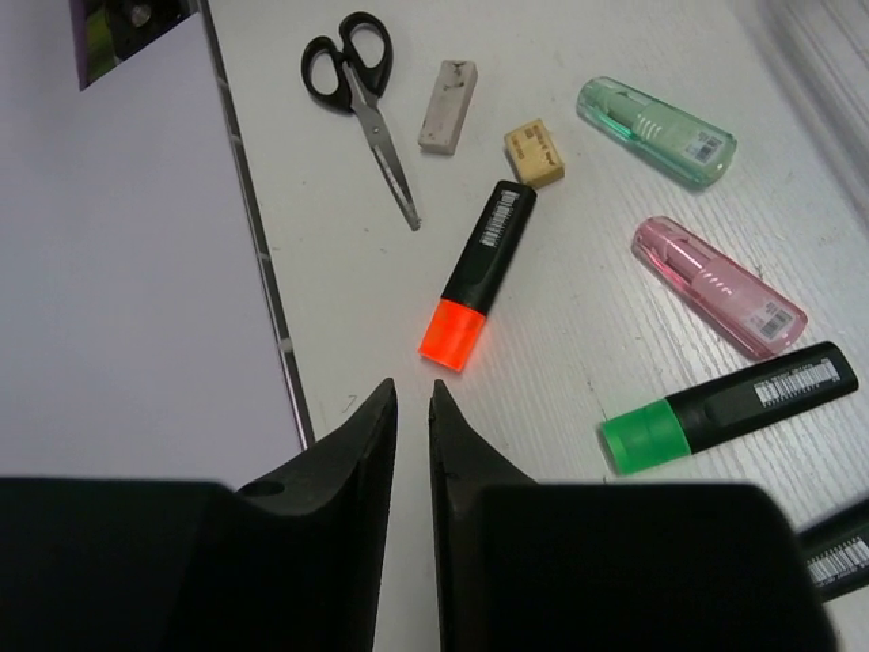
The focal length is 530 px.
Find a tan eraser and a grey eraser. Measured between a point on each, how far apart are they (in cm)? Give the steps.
Tan eraser: at (535, 152), depth ≈ 28.3 cm
Grey eraser: at (447, 105), depth ≈ 30.8 cm
Difference in the image plane ≈ 5.9 cm
Depth difference = 30.8 − 28.3 = 2.5 cm
Straight-line distance = √(difference in the image plane² + depth difference²) = √(5.9² + 2.5²) = 6.4 cm
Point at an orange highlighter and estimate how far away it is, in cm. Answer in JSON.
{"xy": [478, 272], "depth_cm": 27.9}
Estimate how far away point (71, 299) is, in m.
0.398
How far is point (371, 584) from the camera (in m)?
0.099
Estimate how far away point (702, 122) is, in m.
0.257
